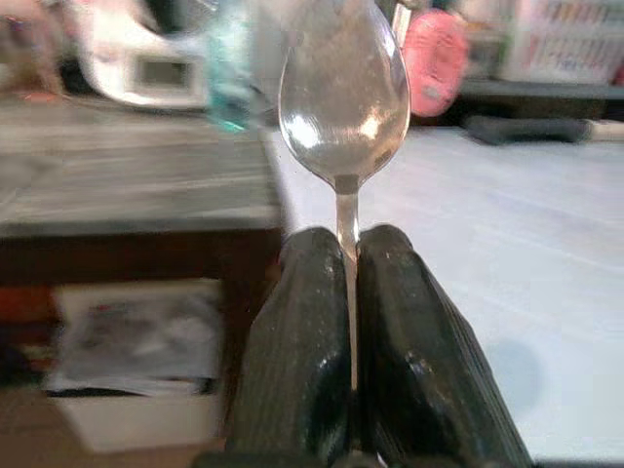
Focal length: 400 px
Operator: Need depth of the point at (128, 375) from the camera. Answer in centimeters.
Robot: The distance between the lens and the point at (128, 375) is 78.5 centimeters.
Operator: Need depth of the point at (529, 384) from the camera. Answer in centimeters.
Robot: The distance between the lens and the point at (529, 384) is 19.9 centimeters.
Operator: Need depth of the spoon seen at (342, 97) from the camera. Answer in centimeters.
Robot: The distance between the lens and the spoon seen at (342, 97) is 11.6 centimeters.
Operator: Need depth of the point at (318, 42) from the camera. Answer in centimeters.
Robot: The distance between the lens and the point at (318, 42) is 11.8 centimeters.
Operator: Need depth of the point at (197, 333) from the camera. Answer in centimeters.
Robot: The distance between the lens and the point at (197, 333) is 85.2 centimeters.
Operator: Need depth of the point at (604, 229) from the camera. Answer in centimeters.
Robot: The distance between the lens and the point at (604, 229) is 37.5 centimeters.
